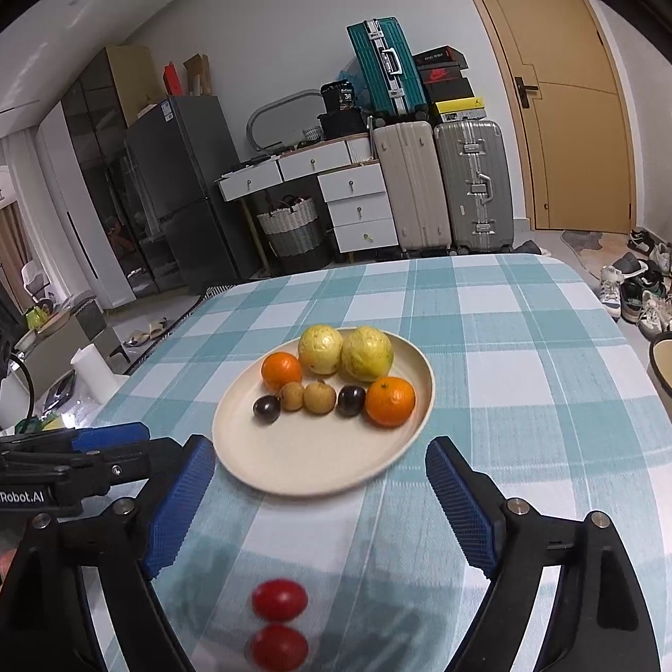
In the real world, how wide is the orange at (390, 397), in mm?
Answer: about 37 millimetres
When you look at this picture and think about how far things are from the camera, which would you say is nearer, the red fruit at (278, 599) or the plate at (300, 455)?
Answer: the red fruit
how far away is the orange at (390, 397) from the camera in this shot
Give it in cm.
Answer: about 23.2 centimetres
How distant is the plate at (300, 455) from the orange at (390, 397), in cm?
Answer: about 8.6 centimetres
